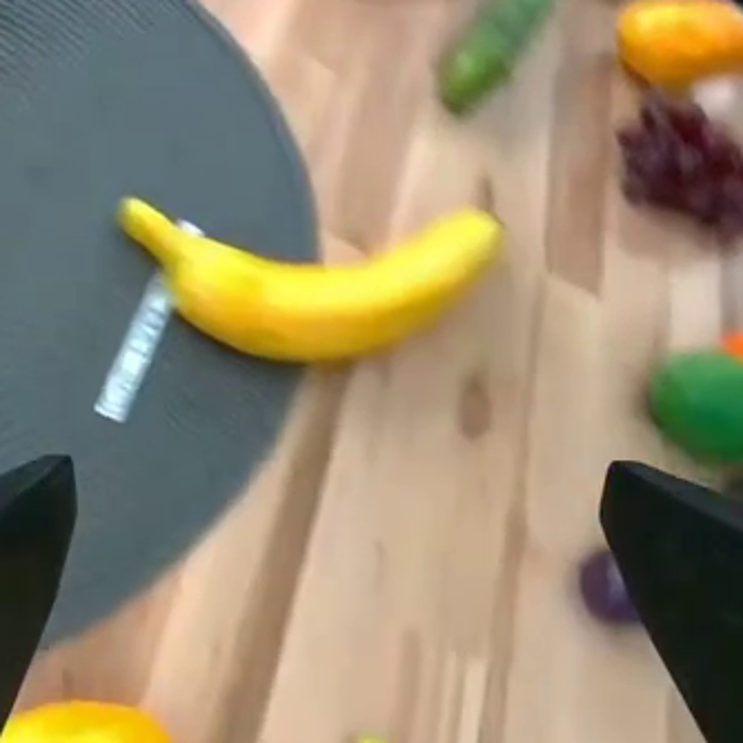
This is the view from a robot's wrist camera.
Were the green avocado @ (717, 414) dragged directly away from the gripper, would it drift left or right in this view? right
If the green avocado were slid right in the camera's view with the gripper held still, would the two get closer? no
